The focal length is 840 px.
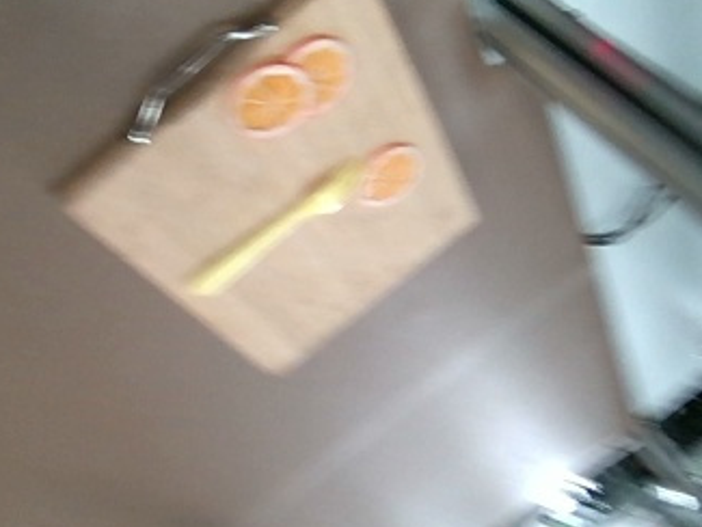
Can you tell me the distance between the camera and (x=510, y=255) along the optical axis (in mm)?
915

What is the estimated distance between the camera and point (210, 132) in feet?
1.791

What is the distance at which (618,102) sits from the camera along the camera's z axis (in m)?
0.562

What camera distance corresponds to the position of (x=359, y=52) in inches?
22.62

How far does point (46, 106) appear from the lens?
480mm

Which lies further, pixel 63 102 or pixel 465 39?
pixel 465 39

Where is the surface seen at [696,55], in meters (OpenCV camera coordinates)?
(0.319, -0.193, 0.855)

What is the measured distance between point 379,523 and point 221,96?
0.922 m

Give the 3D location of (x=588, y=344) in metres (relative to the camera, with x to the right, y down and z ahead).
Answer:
(0.326, 0.115, 1.222)

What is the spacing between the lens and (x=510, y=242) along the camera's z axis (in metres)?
0.897

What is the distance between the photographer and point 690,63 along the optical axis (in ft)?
2.823

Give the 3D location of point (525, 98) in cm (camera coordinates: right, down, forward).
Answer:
(14.3, -13.7, 74.0)

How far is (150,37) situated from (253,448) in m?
0.532

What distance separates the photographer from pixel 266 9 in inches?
20.73

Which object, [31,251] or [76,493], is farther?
[76,493]

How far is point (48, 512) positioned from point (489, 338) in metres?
0.547

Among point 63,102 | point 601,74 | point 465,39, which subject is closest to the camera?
point 63,102

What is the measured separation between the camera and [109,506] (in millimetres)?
819

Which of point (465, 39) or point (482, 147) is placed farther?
point (482, 147)

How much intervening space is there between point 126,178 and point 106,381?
0.224 metres

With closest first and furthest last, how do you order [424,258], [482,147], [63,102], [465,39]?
[63,102], [465,39], [482,147], [424,258]

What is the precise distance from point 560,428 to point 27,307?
3.431ft

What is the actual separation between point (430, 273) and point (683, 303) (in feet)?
1.976
